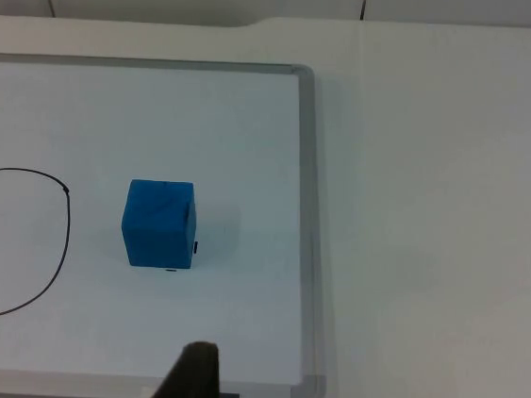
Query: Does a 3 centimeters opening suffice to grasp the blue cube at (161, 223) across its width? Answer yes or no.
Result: No
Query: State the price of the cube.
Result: Can't tell from the photo.
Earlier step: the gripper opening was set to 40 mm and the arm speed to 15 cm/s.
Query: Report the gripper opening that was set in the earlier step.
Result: The gripper opening was set to 40 mm.
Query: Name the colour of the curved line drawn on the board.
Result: The curved line is black.
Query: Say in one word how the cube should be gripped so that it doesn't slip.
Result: Firmly
